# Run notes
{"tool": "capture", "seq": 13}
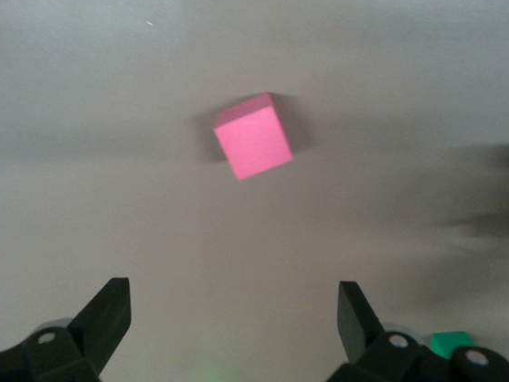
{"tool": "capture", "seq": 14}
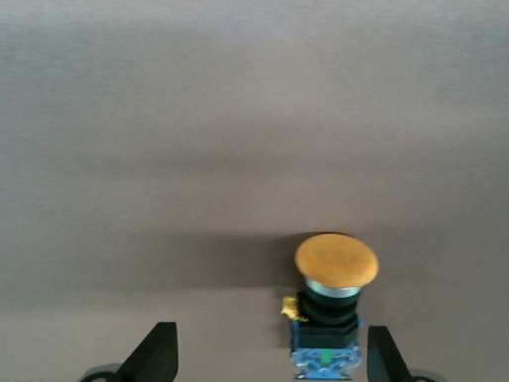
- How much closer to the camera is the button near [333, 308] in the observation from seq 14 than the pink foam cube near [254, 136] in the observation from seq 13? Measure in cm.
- 16 cm.
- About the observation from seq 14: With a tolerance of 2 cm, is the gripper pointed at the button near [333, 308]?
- No.
